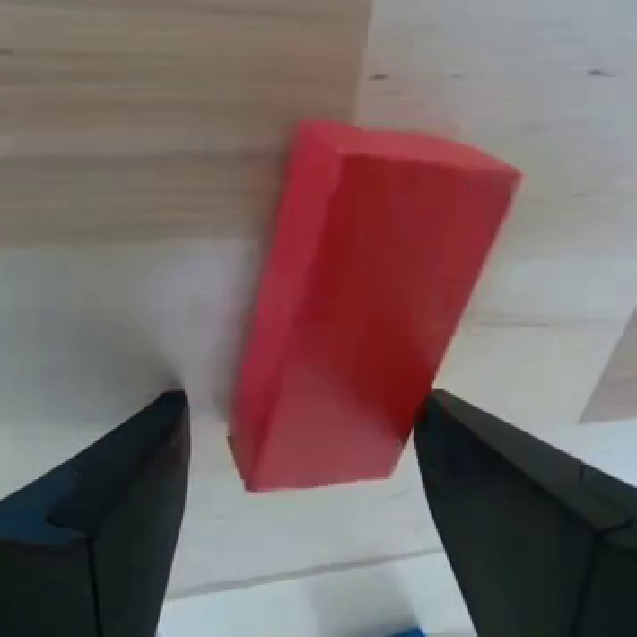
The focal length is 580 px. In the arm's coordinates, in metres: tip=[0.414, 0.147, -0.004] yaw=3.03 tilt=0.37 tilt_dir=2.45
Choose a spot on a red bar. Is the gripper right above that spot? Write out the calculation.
Red bar: pixel (395, 196)
Spot straight below the gripper: (306, 415)
Gap right in the picture ≈ 0.005 m
Gap up in the picture ≈ 0.047 m
Picture right, in the arm's axes = (cos(yaw), sin(yaw)) = (cos(3.03), sin(3.03)) = (-0.994, 0.111)
Picture up, in the arm's axes = (-sin(yaw), cos(yaw)) = (-0.111, -0.994)
Move = gap right × picture right + gap up × picture up = 0.005 × (-0.994, 0.111) + 0.047 × (-0.111, -0.994) = (-0.010, -0.046) m
Goal = tip + move = (0.414, 0.147) + (-0.010, -0.046) = (0.404, 0.101) m
Length of the move = √((-0.010)² + (-0.046)²) = 0.047 m
Lined up (within 0.02 m)? 0.047 ≥ 0.02, so no
